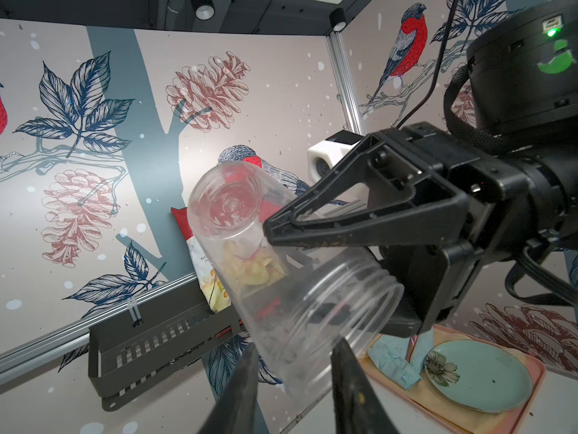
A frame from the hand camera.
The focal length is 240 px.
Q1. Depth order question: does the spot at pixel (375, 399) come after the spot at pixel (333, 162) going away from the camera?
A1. No

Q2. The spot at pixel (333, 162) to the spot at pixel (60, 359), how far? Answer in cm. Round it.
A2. ~57 cm

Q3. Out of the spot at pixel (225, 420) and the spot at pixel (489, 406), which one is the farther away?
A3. The spot at pixel (489, 406)

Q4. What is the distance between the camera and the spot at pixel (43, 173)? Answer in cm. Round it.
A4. ~44 cm

